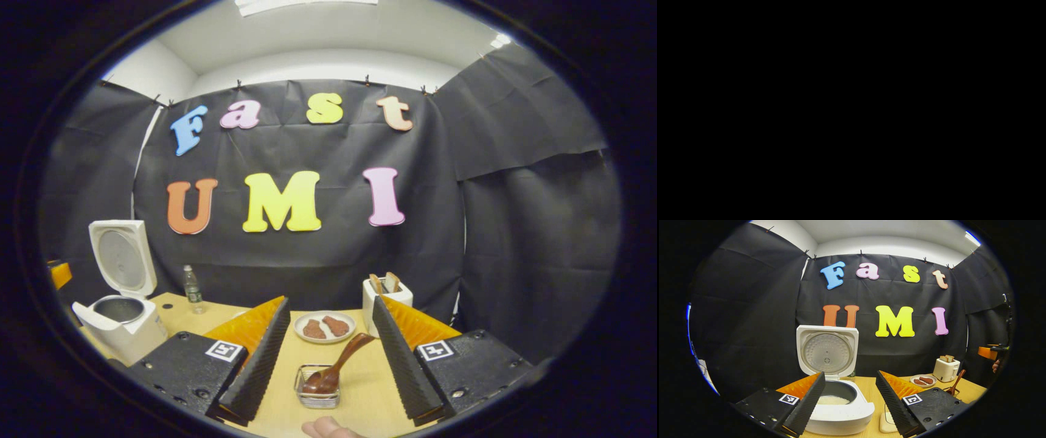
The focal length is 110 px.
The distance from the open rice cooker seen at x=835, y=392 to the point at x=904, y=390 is 37.2 centimeters.
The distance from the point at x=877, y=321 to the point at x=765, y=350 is 89.9 centimeters.
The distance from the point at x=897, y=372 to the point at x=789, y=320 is 101.1 centimeters.
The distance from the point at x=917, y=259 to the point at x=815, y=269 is 109.6 centimeters.
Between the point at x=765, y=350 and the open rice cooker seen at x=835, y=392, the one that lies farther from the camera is the point at x=765, y=350.
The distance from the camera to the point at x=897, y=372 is 76.7 centimeters.
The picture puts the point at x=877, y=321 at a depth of 84.6 centimeters.
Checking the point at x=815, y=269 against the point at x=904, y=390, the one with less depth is the point at x=904, y=390.
